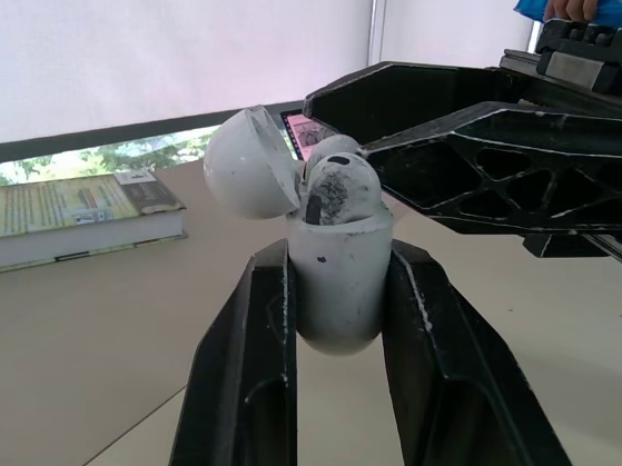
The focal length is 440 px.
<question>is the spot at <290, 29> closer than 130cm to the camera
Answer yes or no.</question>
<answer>Yes</answer>
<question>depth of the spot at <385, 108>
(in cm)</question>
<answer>13.7cm</answer>
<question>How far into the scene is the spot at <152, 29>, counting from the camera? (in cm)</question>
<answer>73.5cm</answer>
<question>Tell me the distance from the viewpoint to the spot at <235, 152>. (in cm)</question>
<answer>7.7cm</answer>
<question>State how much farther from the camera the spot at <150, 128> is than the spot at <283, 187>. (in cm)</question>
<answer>69.6cm</answer>
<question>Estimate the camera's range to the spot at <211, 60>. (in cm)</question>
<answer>84.9cm</answer>
